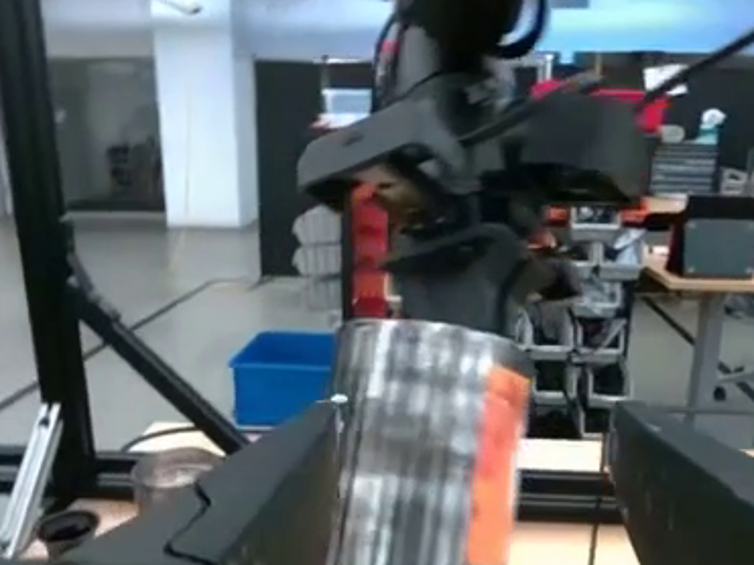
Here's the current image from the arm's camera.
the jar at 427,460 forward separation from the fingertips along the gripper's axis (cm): 8.3
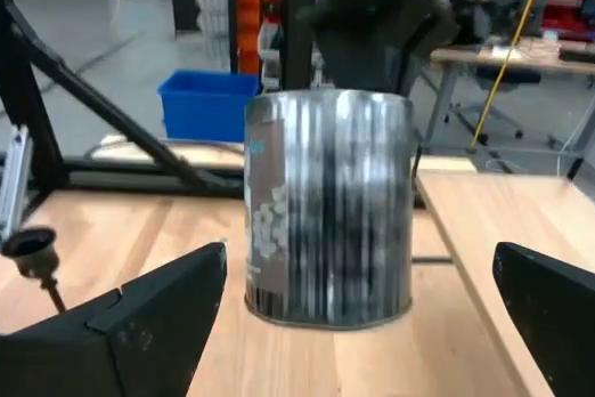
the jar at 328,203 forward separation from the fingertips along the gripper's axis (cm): 2.6
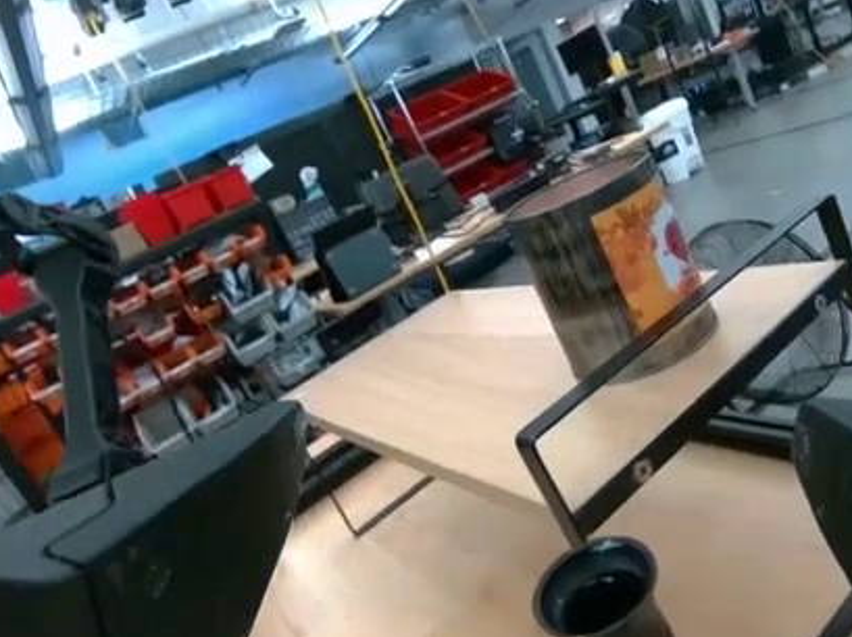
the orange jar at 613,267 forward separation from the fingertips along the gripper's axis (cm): 19.0
